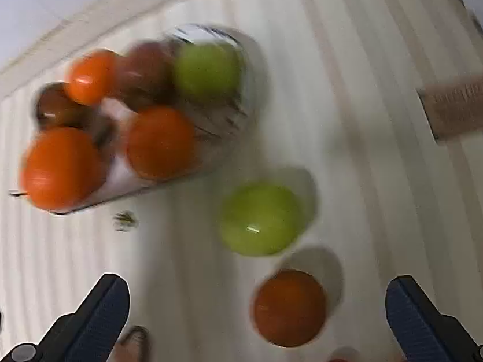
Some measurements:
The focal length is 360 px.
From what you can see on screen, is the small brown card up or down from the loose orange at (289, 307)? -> up
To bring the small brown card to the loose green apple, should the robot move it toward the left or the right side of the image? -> left
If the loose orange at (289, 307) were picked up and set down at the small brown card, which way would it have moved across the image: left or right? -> right
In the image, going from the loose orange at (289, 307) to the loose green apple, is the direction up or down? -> up
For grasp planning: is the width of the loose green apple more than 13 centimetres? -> no
